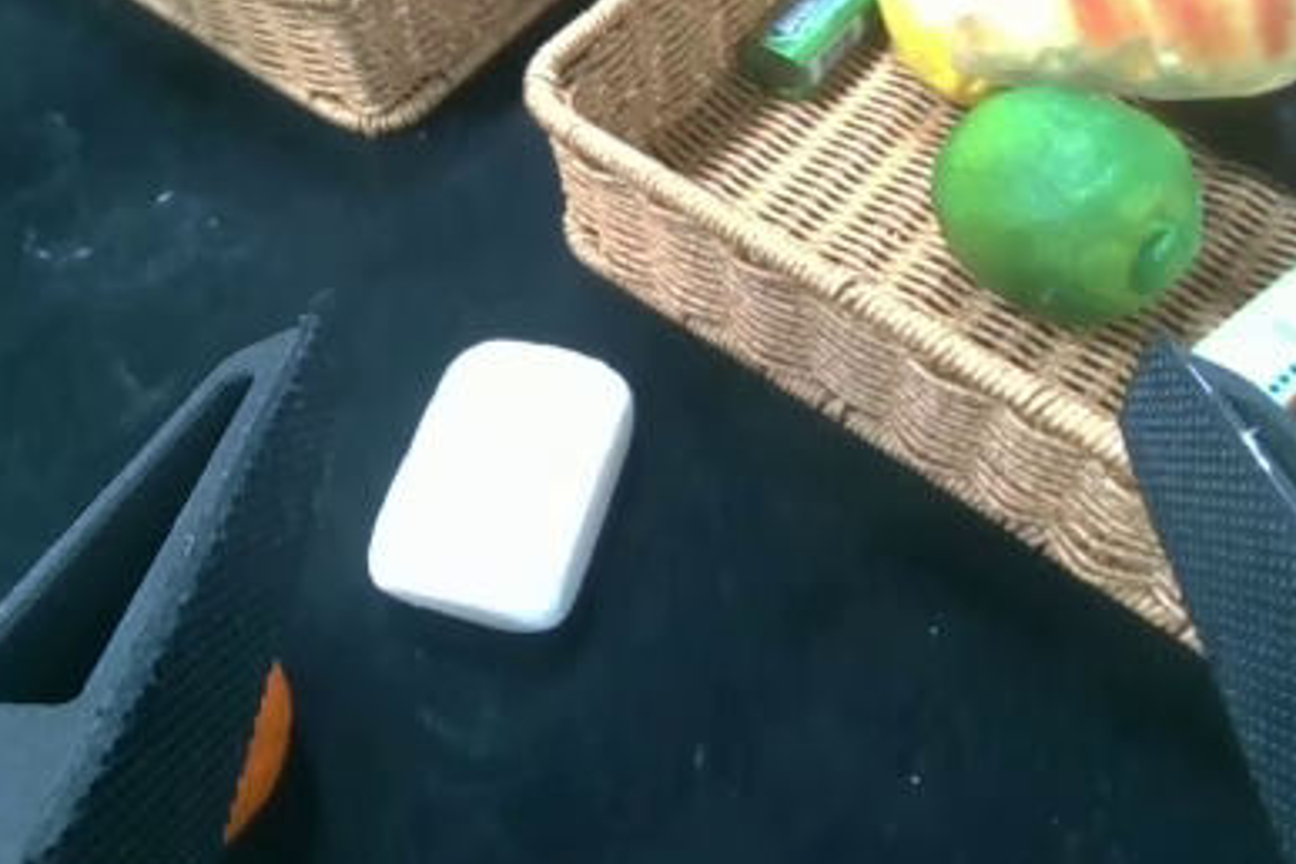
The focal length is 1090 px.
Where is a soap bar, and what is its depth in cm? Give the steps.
Location: (490, 524)
Opposite edges: (458, 615), (548, 345)
Apparent span = √((548 - 458)² + (615 - 345)²) = 285 px
Physical span ≈ 8.7 cm
Distance from the camera = focal length · physical span / apparent span = 1090 · 8.7 / 285 = 33.3 cm
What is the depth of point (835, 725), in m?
0.290
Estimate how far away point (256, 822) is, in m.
0.294
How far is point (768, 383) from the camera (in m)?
0.349
